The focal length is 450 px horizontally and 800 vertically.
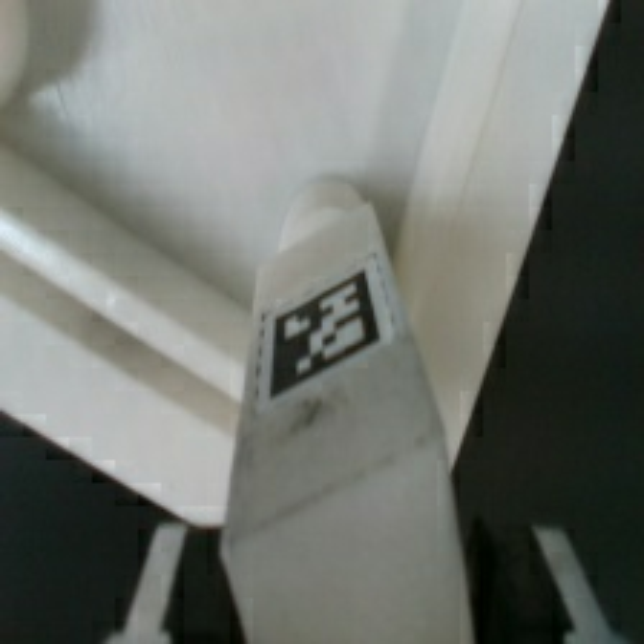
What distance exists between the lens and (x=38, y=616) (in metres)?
0.18

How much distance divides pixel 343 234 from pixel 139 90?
0.07 metres

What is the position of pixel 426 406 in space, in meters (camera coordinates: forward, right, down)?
(0.062, 0.014, 0.007)

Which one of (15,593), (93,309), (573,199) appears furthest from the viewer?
(15,593)

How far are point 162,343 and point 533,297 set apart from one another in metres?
0.12

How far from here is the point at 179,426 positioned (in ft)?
0.44

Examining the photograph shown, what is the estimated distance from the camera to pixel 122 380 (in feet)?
0.43

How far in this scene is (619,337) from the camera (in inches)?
6.34

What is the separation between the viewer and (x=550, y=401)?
165 mm

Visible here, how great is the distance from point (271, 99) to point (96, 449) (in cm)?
7.9

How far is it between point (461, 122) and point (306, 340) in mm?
60

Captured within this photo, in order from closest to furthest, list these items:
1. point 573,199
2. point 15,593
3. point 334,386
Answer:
point 334,386 < point 573,199 < point 15,593

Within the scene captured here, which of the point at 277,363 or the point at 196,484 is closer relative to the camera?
the point at 277,363

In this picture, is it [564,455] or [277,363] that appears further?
[564,455]

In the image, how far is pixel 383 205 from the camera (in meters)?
0.15

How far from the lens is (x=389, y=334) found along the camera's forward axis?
7.7cm

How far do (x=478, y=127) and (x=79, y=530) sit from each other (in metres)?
0.16

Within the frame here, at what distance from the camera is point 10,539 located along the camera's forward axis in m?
0.17

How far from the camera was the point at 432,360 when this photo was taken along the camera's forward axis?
0.426 ft

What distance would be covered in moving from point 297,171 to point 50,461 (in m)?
0.11

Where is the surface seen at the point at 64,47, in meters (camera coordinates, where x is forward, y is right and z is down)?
(0.135, -0.078, -0.045)

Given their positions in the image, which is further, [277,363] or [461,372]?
[461,372]

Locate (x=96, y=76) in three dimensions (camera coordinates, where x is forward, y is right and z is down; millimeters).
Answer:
(137, -69, -41)
